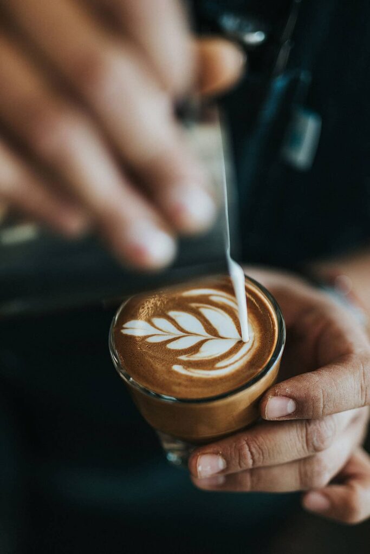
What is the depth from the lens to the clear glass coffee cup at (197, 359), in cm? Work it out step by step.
Edge pixels: (131, 395), (279, 307)
True span across the view ≈ 7.4 cm
Apparent span = √((279 − 131)² + (395 − 307)²) = 172 px
Focal length ≈ 720 px
Depth = focal length × true span / apparent span = 720 × 7.4 / 172 = 31.0 cm
